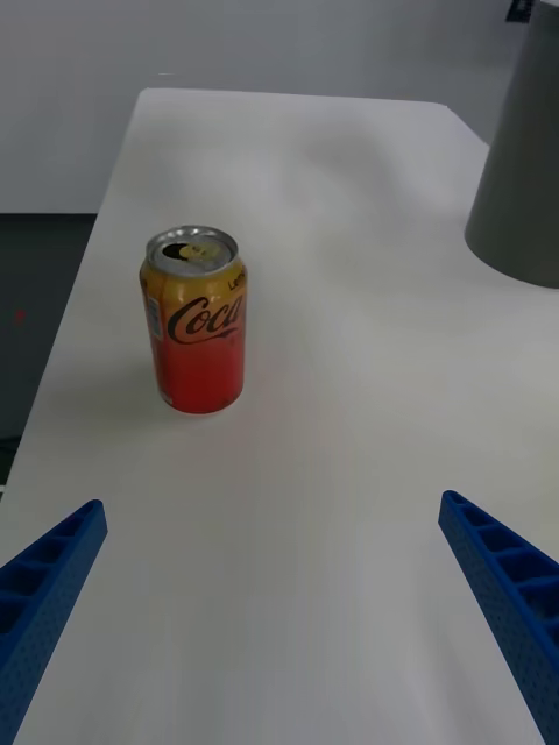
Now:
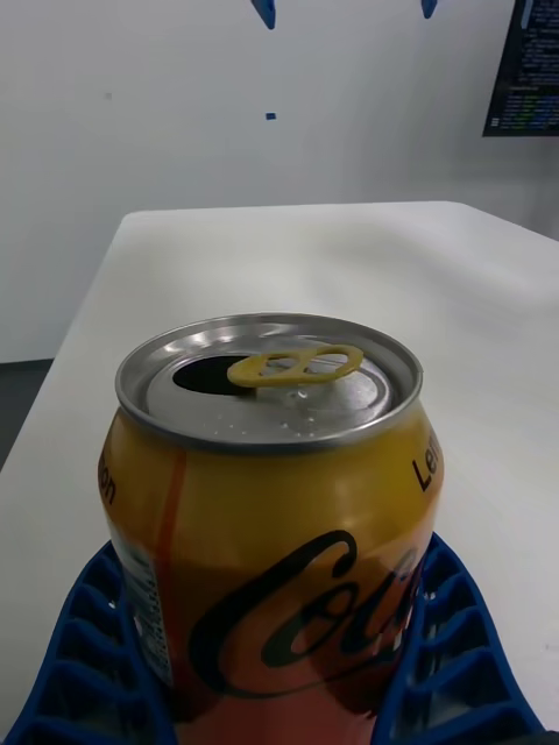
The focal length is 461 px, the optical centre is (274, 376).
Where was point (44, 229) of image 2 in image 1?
[57, 80]
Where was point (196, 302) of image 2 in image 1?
[192, 187]
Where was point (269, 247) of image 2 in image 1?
[259, 140]
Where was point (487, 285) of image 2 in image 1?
[418, 195]
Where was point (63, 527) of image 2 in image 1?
[107, 316]
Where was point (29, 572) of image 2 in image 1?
[93, 333]
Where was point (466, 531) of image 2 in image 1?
[315, 339]
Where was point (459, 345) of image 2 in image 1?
[370, 239]
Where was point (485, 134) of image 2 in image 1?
[508, 18]
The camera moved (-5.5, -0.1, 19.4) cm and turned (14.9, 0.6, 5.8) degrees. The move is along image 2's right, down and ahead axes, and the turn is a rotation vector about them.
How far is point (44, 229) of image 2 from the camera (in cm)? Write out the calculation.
In image 1: (57, 80)
Lens distortion: too large to triangulate
Estimated depth ≈ 163.5 cm
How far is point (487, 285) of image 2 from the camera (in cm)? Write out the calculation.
In image 1: (418, 195)
Lens distortion: small
Without the rotation = (418, 195) rotated by (-14.9, -0.6, -5.8) degrees = (391, 311)
Parallax in x = 391 − 487 = -96 px
Pixels from centre = 391 − 274 = 117 px
Depth = (focal length × move right − pixels from centre × move ahead) / parallax = (461 × (-5.5) − 117 × 19.4) / (-96) = (-2535.5 − 2269.8) / (-96) = -4805.3 / (-96) = 50.1 cm
